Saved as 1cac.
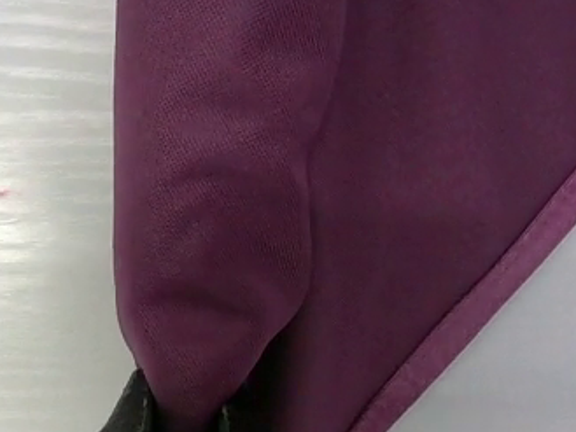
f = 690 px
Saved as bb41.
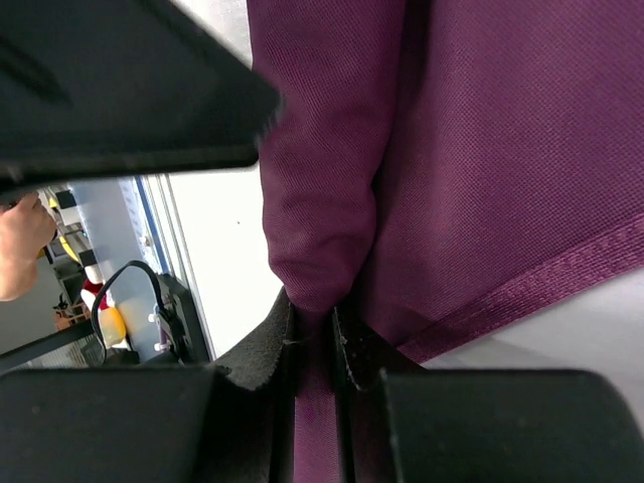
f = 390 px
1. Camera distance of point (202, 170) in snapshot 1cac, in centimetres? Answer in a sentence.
Looking through the camera, point (202, 170) in snapshot 1cac is about 12.4 cm away.
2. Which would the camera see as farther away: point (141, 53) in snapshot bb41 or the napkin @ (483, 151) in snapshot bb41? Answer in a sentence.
Given point (141, 53) in snapshot bb41 and the napkin @ (483, 151) in snapshot bb41, the farther one from the lens is the napkin @ (483, 151) in snapshot bb41.
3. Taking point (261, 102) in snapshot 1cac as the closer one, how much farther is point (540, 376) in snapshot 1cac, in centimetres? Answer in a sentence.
The extra depth of point (540, 376) in snapshot 1cac over point (261, 102) in snapshot 1cac is 3.8 cm.
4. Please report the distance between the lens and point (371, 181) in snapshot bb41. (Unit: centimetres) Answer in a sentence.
Along the camera's viewing axis, point (371, 181) in snapshot bb41 is 11.6 cm out.
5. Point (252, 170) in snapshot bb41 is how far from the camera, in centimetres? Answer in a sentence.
The depth of point (252, 170) in snapshot bb41 is 17.2 cm.
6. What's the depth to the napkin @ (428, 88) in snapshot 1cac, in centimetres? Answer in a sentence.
By my estimate, the napkin @ (428, 88) in snapshot 1cac is 14.5 cm from the camera.
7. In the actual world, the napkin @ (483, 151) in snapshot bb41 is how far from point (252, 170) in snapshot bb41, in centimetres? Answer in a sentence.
The straight-line distance between the napkin @ (483, 151) in snapshot bb41 and point (252, 170) in snapshot bb41 is 10.9 cm.
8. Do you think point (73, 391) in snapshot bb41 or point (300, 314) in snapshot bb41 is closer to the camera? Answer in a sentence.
Of the two, point (73, 391) in snapshot bb41 and point (300, 314) in snapshot bb41, the one nearest the camera is point (73, 391) in snapshot bb41.
